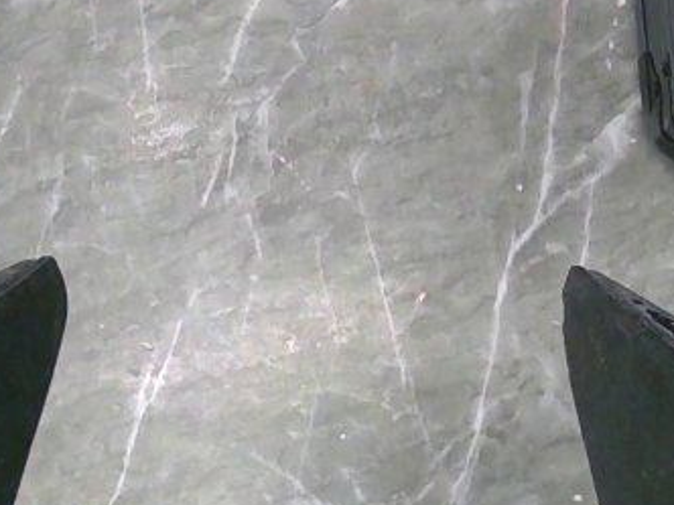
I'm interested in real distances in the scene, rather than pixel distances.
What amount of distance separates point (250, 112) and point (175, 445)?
0.471 feet

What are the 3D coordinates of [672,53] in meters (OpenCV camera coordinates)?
(0.125, -0.074, 0.319)

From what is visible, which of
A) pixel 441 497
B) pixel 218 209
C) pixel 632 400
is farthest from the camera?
pixel 218 209

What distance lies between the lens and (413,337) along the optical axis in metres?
0.36

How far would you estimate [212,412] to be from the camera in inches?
14.41

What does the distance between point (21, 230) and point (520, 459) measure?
0.760 ft

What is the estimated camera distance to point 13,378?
0.13 metres

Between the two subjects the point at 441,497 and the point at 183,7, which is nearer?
the point at 441,497

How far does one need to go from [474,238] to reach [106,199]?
0.522ft

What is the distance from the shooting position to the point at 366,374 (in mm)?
363

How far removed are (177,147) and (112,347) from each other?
0.09m

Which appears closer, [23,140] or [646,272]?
[646,272]

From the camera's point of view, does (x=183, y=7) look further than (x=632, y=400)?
Yes

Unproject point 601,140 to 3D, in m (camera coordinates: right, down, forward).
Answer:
(0.113, -0.048, 0.368)

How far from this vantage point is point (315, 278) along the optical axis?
14.56 inches

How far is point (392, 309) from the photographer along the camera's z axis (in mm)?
366

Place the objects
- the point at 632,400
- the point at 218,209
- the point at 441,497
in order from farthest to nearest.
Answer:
the point at 218,209 → the point at 441,497 → the point at 632,400

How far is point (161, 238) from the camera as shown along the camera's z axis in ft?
1.24

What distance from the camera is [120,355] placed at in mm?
373

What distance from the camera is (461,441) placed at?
356 millimetres

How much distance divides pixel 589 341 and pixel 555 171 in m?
0.24

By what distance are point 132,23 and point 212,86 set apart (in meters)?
0.05

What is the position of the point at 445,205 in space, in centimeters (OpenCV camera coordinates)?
(4.6, -2.0, 37.0)
